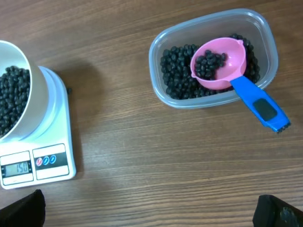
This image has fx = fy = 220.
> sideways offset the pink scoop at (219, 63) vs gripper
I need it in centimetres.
right 9.5 cm
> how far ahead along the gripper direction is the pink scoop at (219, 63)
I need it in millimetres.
264 mm
